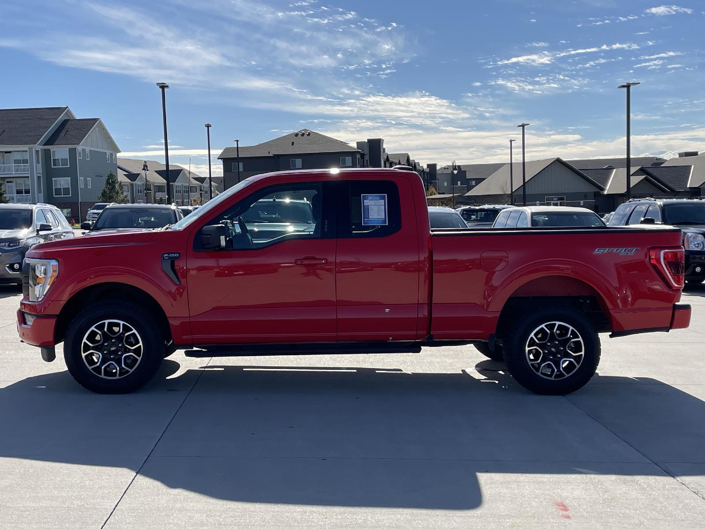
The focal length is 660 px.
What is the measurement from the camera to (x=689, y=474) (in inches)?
173

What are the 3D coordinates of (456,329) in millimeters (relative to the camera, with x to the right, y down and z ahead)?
(968, 602, 6125)

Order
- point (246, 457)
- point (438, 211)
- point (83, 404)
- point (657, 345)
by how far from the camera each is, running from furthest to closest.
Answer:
point (438, 211) → point (657, 345) → point (83, 404) → point (246, 457)

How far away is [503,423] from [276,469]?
6.57 ft

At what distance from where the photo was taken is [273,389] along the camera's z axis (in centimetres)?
642

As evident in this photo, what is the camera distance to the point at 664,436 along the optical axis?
5121 mm

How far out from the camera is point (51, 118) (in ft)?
205

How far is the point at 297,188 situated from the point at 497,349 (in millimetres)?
2948

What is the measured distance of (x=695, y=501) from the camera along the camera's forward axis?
3990mm

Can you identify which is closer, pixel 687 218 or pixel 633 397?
pixel 633 397

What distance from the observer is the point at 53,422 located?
5355 millimetres

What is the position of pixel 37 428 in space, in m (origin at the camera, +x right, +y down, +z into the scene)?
(-2.50, 1.30, 5.21)

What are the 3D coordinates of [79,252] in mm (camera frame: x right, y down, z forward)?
(-2484, -106, 5965)

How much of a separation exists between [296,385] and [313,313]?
0.97 metres

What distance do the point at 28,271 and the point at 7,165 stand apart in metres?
62.7

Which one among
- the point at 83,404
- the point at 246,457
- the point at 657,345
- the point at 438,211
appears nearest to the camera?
the point at 246,457

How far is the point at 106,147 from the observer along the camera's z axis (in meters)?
69.0

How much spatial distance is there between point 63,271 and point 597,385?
526 centimetres

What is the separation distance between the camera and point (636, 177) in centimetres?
6144

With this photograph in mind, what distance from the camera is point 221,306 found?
5.99 meters

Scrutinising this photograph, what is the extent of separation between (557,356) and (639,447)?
1.40m

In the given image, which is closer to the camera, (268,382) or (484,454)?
(484,454)

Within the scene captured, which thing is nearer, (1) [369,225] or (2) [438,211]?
(1) [369,225]
